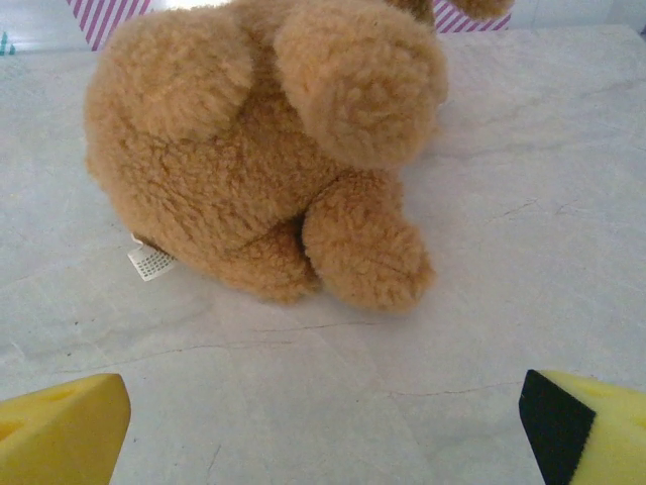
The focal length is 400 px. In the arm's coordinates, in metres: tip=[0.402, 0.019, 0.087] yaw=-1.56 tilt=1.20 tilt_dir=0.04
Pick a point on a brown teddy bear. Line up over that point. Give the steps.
Brown teddy bear: pixel (254, 125)
Where the gripper would land: (337, 471)
Error right in the picture ≈ -0.022 m
Error up in the picture ≈ 0.089 m
Picture right, in the arm's axes = (cos(yaw), sin(yaw)) = (cos(-1.56), sin(-1.56)) = (0.011, -1.000)
Picture up, in the arm's axes = (-sin(yaw), cos(yaw)) = (1.000, 0.011)
Move = error right × picture right + error up × picture up = -0.022 × (0.011, -1.000) + 0.089 × (1.000, 0.011) = (0.089, 0.023) m
New position = tip + move = (0.402, 0.019) + (0.089, 0.023) = (0.491, 0.042) m
Length of the move = √(0.089² + 0.023²) = 0.092 m
Lined up before the move (within 0.02 m)? 0.092 ≥ 0.02, so no
